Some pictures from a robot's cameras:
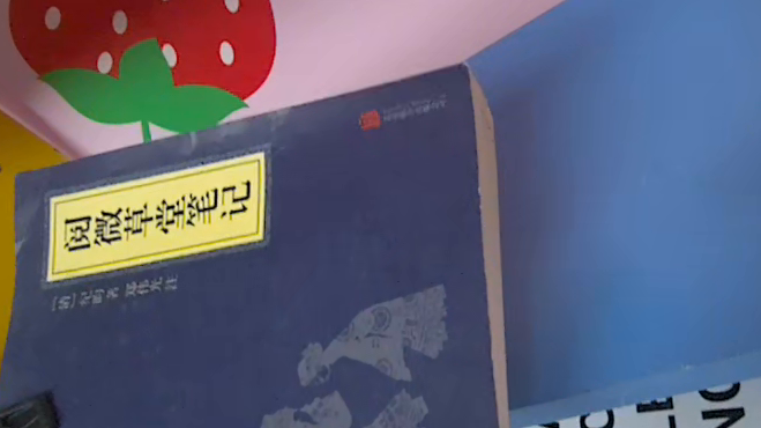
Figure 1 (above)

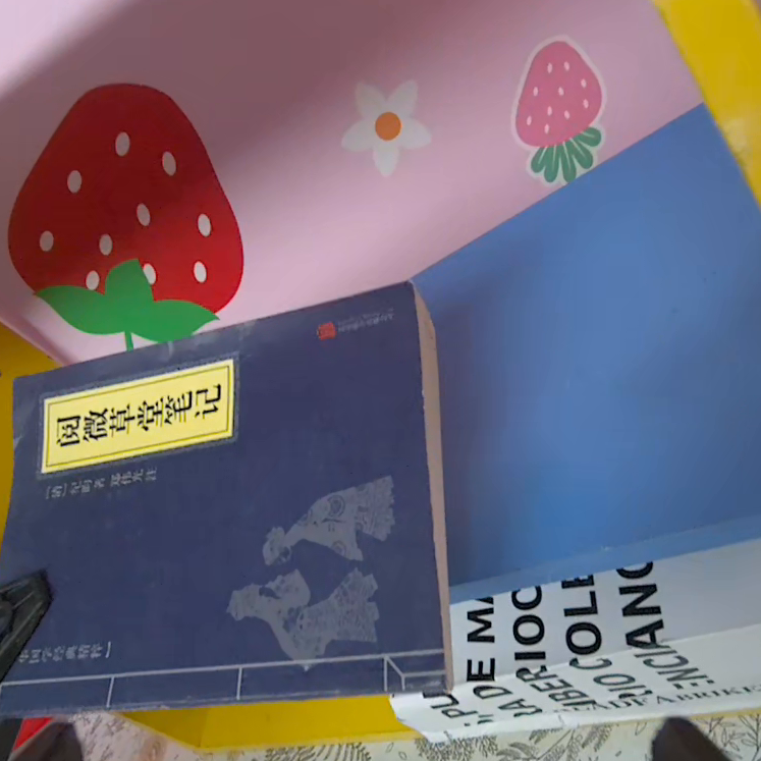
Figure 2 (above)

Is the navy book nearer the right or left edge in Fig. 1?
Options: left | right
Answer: left
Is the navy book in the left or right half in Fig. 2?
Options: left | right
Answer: left
